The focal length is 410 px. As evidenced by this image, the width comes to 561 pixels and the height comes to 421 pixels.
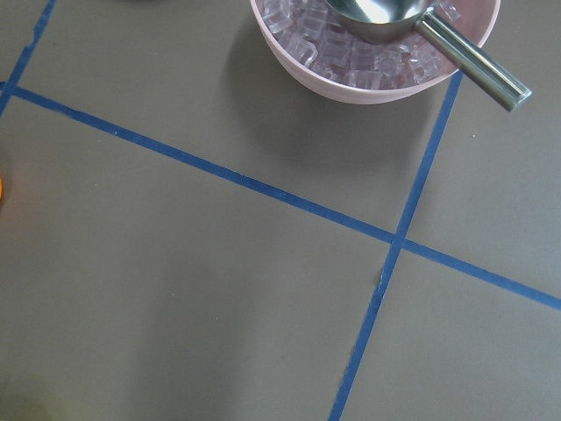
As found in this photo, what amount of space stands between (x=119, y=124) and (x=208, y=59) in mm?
107

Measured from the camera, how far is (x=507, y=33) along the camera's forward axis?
0.41 meters

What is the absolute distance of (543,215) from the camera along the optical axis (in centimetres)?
39.3

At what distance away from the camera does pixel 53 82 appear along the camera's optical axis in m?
0.39

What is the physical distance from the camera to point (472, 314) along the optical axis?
1.247ft

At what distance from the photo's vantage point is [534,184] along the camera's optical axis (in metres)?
0.40

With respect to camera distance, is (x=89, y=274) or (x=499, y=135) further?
(x=499, y=135)

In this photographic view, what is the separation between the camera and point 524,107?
404mm

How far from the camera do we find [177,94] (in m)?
0.39

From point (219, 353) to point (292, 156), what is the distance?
0.639ft

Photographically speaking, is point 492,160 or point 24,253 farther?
point 492,160

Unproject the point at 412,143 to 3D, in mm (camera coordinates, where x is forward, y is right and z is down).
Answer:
(396, 128, -64)

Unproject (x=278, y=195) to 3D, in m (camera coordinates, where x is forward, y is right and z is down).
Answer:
(0.386, -0.003, -0.013)

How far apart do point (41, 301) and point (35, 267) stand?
0.03 m

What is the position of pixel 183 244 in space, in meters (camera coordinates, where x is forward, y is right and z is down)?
(0.378, -0.091, 0.033)

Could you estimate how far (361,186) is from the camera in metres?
0.39

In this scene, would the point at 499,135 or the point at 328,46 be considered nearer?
the point at 328,46

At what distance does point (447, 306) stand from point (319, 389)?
14.2 cm

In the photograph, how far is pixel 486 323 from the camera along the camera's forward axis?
1.245ft

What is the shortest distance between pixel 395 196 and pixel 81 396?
1.117 ft

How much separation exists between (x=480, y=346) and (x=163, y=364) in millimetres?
293
